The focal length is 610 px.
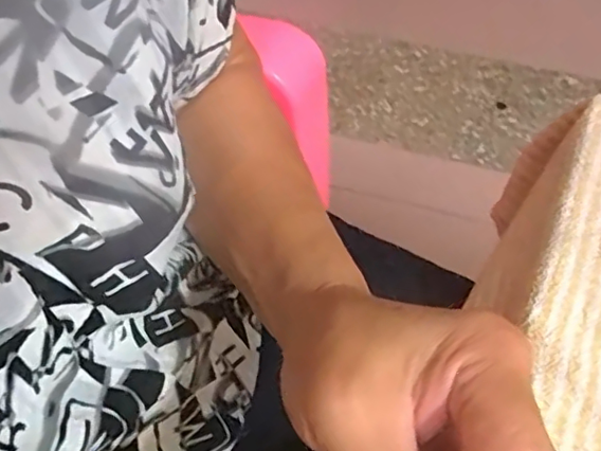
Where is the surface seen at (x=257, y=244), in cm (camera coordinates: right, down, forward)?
(-1.8, 0.8, 26.2)

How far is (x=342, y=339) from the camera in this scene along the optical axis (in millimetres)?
185

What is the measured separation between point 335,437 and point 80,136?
0.119 meters

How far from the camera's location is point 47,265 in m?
0.191

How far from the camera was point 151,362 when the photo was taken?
27.5 cm

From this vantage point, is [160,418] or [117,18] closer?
[117,18]

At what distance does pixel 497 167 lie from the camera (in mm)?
972

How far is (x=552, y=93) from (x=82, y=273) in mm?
1039

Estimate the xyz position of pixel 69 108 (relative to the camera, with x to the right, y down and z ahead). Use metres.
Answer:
(-0.072, -0.037, 0.192)

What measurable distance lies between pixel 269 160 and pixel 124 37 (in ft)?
0.362

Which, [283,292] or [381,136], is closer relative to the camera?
[283,292]

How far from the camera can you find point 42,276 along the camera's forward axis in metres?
0.191

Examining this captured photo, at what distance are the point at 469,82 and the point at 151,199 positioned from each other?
958 mm

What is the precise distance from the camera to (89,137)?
0.629ft

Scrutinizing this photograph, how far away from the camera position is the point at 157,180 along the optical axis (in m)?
0.213

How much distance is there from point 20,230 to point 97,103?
47 mm

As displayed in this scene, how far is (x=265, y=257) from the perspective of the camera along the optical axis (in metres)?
0.257

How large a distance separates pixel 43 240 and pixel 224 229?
102mm

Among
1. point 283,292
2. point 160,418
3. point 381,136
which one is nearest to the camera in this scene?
point 283,292

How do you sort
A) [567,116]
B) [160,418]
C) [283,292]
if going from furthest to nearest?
[567,116] → [160,418] → [283,292]

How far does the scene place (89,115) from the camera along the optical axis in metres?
0.194

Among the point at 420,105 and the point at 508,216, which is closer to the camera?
the point at 508,216

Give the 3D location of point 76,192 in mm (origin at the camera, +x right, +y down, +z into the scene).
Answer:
(-69, -10, 190)
